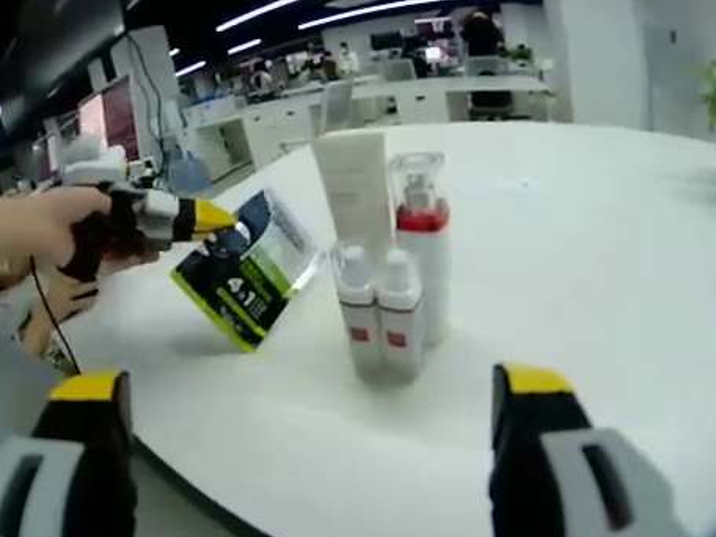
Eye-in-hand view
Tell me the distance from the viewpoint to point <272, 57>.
It's 4777 millimeters away.
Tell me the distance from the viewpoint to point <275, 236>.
It's 359 millimeters away.
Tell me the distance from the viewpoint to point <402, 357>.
It's 254 millimeters away.
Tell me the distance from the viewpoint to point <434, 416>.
It's 231 millimeters away.
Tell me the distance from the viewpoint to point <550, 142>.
It's 713 millimeters away.
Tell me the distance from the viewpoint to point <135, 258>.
It's 269 millimeters away.
